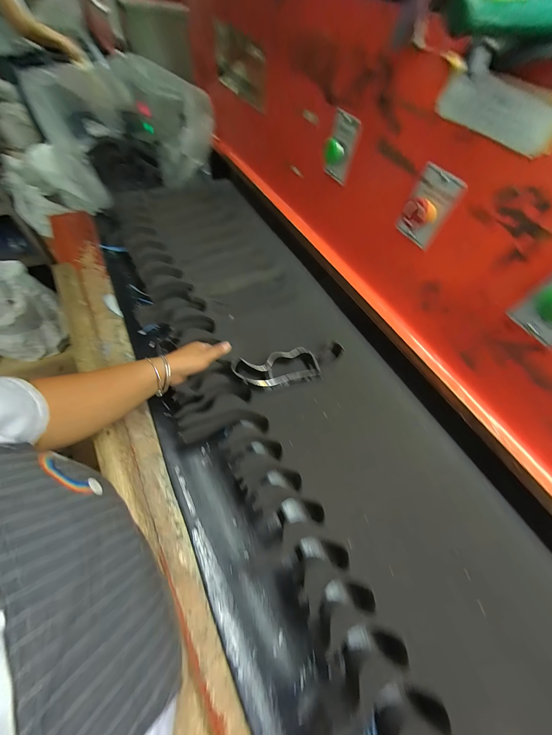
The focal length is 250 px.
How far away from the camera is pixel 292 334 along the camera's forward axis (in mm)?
613

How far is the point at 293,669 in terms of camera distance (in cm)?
35.0

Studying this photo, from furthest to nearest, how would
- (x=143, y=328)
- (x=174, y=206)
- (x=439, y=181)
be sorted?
1. (x=174, y=206)
2. (x=143, y=328)
3. (x=439, y=181)

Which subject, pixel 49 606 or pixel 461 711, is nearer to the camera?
pixel 49 606

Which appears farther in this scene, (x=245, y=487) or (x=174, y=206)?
(x=174, y=206)

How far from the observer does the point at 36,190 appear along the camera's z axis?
1075 mm

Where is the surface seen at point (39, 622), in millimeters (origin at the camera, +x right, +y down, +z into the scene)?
(-136, 147, 146)

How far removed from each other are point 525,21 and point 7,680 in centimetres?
57.3

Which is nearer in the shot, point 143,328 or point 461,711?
point 461,711

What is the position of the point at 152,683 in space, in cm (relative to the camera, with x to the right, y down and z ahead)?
(-8.6, 22.0, 17.6)

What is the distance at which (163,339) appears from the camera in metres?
0.596

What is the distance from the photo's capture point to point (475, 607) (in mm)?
337

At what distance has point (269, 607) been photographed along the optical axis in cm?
37.1

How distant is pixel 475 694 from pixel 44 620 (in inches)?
19.56

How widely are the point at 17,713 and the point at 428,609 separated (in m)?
0.443

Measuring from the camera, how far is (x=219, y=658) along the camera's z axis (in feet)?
1.098

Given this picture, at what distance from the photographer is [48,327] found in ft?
4.769

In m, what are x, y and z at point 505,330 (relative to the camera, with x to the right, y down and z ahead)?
(0.307, -0.050, 0.340)

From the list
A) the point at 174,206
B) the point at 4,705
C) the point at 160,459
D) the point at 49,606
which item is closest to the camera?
the point at 4,705

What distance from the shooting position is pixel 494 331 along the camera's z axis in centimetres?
35.1

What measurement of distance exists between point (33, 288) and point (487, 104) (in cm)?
163.8

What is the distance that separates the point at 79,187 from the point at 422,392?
4.918ft

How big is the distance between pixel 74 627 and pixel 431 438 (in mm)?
507
